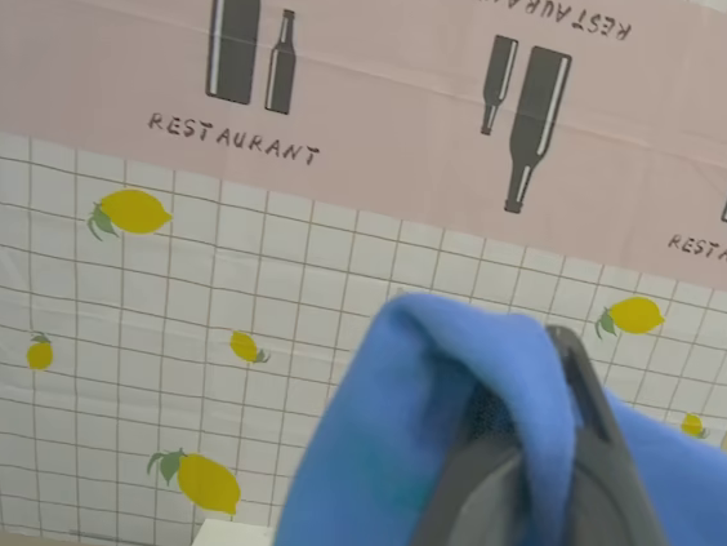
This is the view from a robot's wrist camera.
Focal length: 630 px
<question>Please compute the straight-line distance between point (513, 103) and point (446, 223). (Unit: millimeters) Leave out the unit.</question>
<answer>152</answer>
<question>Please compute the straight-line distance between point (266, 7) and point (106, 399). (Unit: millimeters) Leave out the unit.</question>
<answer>502</answer>
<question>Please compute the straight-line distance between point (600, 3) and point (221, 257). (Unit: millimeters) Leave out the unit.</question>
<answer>497</answer>
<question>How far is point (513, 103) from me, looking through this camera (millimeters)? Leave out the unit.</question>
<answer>668</answer>
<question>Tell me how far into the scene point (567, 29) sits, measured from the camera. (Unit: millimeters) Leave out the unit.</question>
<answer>635</answer>
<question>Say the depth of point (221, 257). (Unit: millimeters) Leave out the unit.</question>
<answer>762</answer>
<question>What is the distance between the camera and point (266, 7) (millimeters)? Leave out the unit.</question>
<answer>666</answer>
